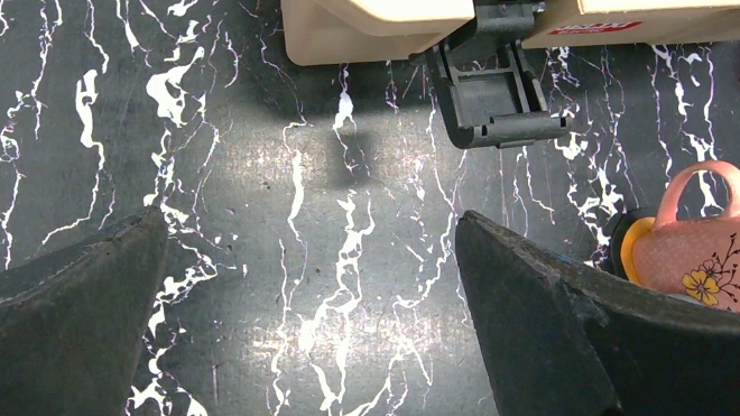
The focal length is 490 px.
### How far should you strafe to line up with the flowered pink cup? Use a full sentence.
The left/right displacement of the flowered pink cup relative to the tool tip is 25.7cm right.

